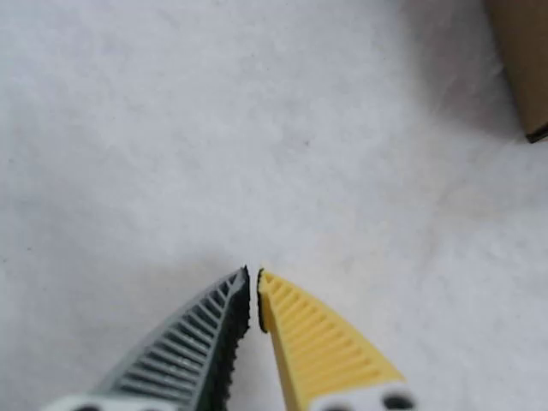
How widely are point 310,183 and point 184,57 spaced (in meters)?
0.080

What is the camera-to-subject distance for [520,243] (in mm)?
154

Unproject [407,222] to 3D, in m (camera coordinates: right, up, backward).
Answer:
(0.054, -0.006, -0.157)

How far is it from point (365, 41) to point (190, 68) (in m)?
0.078

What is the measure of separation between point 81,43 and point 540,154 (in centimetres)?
20.5

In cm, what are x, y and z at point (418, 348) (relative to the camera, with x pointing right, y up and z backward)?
(5.6, -5.5, -15.0)

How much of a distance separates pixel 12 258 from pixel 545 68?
0.737 feet

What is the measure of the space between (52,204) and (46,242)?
1.7cm

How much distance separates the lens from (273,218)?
161 millimetres

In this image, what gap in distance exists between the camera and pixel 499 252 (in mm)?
154

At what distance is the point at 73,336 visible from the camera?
16.0cm

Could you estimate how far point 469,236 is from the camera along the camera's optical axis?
15.5cm

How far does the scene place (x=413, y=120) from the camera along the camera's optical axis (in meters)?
0.163

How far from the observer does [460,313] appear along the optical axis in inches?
5.95

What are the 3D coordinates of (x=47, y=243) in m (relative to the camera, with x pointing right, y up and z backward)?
(-0.097, -0.016, -0.166)

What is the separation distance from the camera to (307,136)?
164mm

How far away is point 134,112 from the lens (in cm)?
17.1
